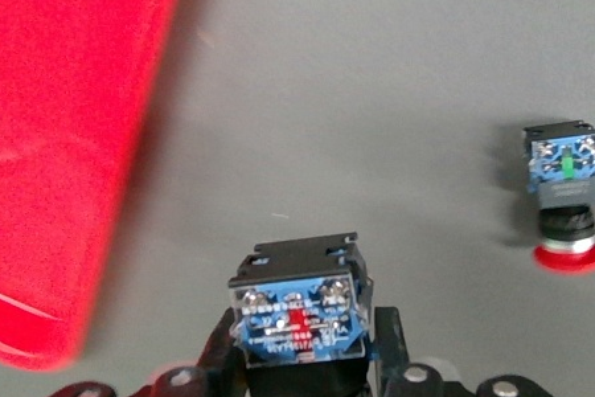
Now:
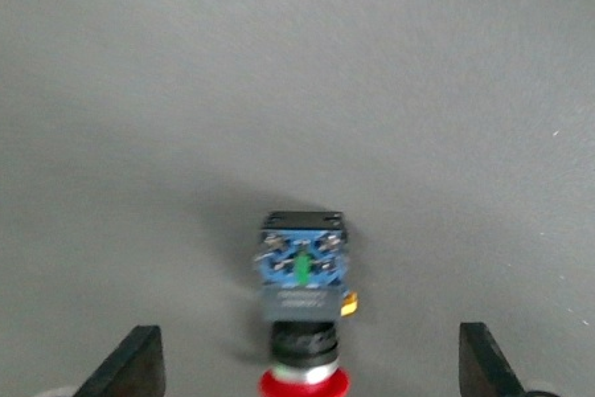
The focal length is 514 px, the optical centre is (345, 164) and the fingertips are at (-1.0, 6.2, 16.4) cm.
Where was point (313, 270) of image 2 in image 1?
[576, 166]
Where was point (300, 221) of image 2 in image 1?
[559, 131]
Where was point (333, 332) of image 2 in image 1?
[591, 213]
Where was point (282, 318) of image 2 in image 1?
[554, 205]
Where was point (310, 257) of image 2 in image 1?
[574, 157]
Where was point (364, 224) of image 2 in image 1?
out of view
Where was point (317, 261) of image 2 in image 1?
[580, 159]
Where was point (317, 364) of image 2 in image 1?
[583, 237]
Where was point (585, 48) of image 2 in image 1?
out of view
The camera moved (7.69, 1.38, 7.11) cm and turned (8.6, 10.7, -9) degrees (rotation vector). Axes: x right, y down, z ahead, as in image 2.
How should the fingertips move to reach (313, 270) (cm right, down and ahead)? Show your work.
Same point in image 1: (576, 166)
Lens distortion: small
Without the rotation = (576, 166) rotated by (-8.6, -10.7, 9) degrees = (463, 269)
Parallax in x = 463 - 313 = 150 px
Pixels from centre = 463 - 345 = 118 px
Depth = (focal length × move right - pixels from centre × move ahead) / parallax = (514 × 7.69 - 118 × 7.11) / 150 = (3952.66 - 838.98) / 150 = 3113.68 / 150 = 20.8 cm
Right of the camera = (x - centre x) × depth / focal length = (313 - 345) × 20.8 / 514 = -1.3 cm
Down from the camera = (y - centre y) × depth / focal length = (270 - 164) × 20.8 / 514 = 4.3 cm
From the fingertips = (right, down, depth) - fingertips = (-1.3, 4.3, 20.8) - (-1.0, 6.2, 16.4) = (-0.3, -1.9, 4.4) cm
Would the fingertips close on that exact spot? no
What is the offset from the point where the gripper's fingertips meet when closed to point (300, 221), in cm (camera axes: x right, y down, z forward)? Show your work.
Same point in image 1: (559, 131)
Lens distortion: small
Without the rotation = (559, 131) rotated by (-8.6, -10.7, 9) degrees = (451, 233)
Parallax in x = 451 - 300 = 151 px
Pixels from centre = 451 - 345 = 106 px
Depth = (focal length × move right - pixels from centre × move ahead) / parallax = (514 × 7.69 - 106 × 7.11) / 151 = (3952.66 - 753.66) / 151 = 3199 / 151 = 21.2 cm
Right of the camera = (x - centre x) × depth / focal length = (300 - 345) × 21.2 / 514 = -1.9 cm
Down from the camera = (y - centre y) × depth / focal length = (221 - 164) × 21.2 / 514 = 2.4 cm
From the fingertips = (right, down, depth) - fingertips = (-1.9, 2.4, 21.2) - (-1.0, 6.2, 16.4) = (-0.9, -3.8, 4.8) cm
Would the fingertips close on that exact spot? no
